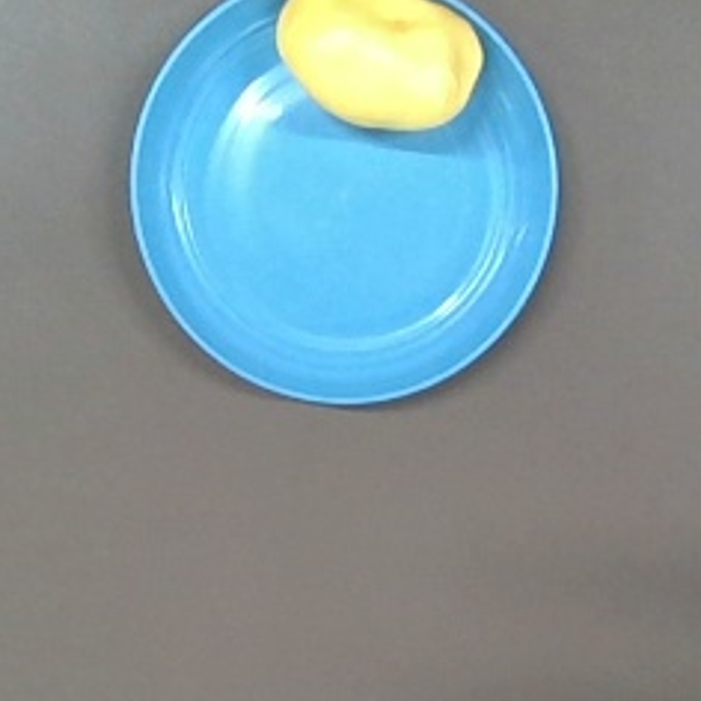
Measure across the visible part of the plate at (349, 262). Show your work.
True span ≈ 20.0 cm
Opposite edges: (132, 185), (556, 185)
Apparent span = 556 − 132 = 424 px
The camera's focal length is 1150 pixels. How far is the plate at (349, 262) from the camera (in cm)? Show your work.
Depth = focal length × true span ÷ apparent span = 1150 × 20.0 ÷ 424 = 54.2 cm
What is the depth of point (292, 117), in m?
0.55
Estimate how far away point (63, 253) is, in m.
0.56
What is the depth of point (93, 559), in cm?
59.9
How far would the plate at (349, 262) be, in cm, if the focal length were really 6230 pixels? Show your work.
Depth = focal length × true span ÷ apparent span = 6230 × 20.0 ÷ 424 = 293.9 cm
